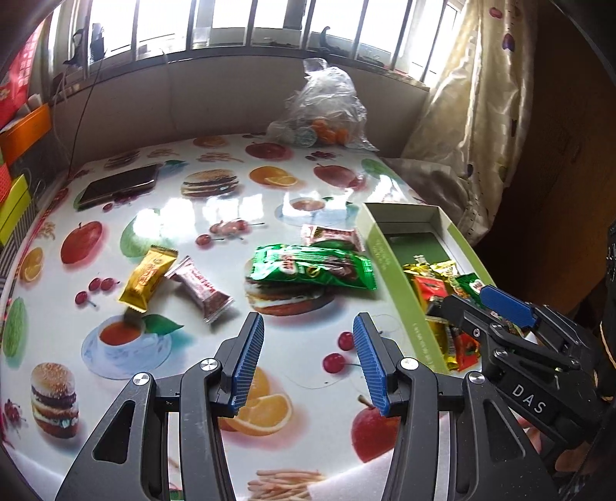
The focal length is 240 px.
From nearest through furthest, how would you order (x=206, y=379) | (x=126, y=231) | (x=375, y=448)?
(x=206, y=379) < (x=375, y=448) < (x=126, y=231)

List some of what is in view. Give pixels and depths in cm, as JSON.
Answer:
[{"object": "box", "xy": [389, 269], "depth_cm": 24.6}]

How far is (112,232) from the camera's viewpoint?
24.1cm

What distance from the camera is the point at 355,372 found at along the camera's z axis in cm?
18.8

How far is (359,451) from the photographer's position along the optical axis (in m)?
0.142

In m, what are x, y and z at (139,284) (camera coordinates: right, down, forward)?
(-0.160, 0.025, 0.185)

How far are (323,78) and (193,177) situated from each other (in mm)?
311

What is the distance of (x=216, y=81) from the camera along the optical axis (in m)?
0.403

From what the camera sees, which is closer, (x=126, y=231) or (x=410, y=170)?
(x=126, y=231)

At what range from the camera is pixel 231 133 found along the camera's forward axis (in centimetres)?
50.5

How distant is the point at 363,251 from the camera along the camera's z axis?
0.911 feet

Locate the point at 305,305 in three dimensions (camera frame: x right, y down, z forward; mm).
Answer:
(-1, 45, 226)

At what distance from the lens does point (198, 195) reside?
1.024ft

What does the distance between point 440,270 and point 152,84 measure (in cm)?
66.7

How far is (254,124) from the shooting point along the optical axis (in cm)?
51.1

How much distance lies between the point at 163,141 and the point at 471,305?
636mm

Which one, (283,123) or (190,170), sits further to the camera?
(283,123)
